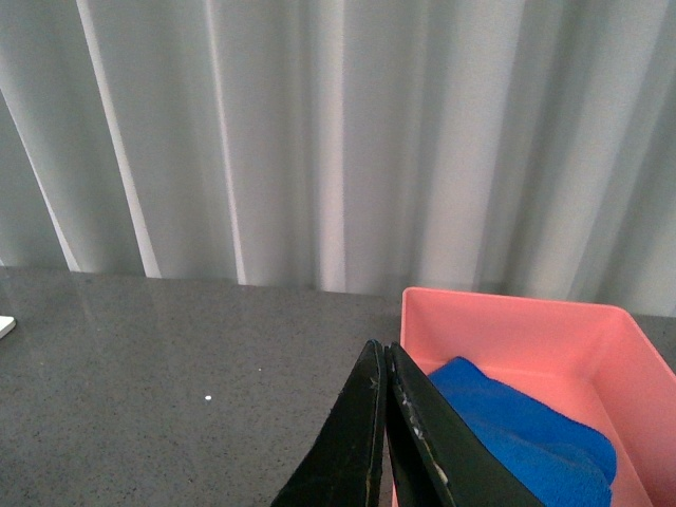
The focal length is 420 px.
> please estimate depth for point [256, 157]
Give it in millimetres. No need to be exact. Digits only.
592
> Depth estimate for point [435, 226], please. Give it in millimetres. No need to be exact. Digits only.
620
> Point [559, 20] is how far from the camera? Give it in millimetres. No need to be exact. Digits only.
485
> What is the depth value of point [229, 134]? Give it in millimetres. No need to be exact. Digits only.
560
